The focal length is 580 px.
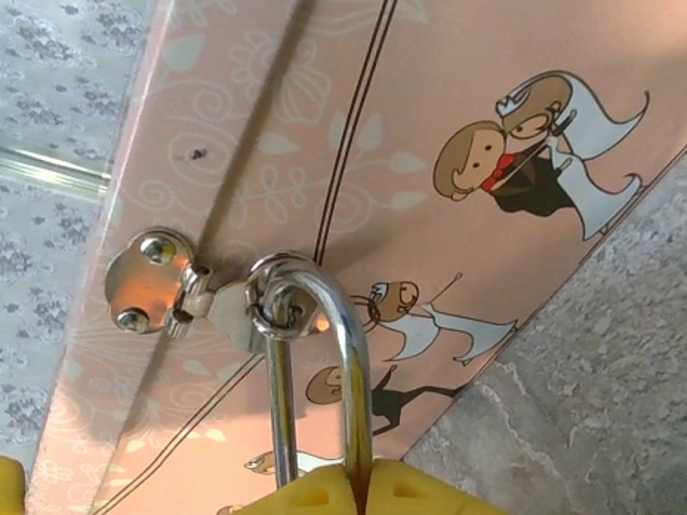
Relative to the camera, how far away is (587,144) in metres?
0.093

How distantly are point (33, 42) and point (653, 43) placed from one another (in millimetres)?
623

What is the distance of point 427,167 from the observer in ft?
0.295

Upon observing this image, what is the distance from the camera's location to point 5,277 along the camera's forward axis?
26.49 inches

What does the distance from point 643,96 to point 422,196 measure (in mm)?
37

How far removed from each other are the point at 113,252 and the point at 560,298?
84 mm

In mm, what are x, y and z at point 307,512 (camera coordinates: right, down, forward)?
(-5, 33, 74)

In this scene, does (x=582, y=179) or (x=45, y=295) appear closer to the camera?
(x=582, y=179)

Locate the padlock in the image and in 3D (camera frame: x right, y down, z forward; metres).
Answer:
[357,367], at (0.002, 0.016, 0.086)

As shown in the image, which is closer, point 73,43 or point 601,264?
point 601,264

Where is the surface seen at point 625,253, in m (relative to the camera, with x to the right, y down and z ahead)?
(0.052, -0.001, 0.104)

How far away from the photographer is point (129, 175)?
0.078 m

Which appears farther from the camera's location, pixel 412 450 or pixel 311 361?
pixel 412 450

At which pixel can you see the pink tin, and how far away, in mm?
[471,42], 78 mm

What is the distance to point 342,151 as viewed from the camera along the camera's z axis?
8.5cm

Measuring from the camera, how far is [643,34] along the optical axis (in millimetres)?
82

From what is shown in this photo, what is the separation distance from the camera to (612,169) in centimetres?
9.8

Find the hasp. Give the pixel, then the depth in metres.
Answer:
(160,278), 0.088 metres

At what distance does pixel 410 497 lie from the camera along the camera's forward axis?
0.257 ft
